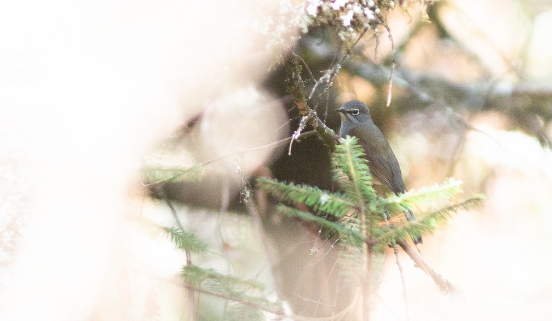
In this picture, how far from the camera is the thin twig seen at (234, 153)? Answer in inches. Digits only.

23.7

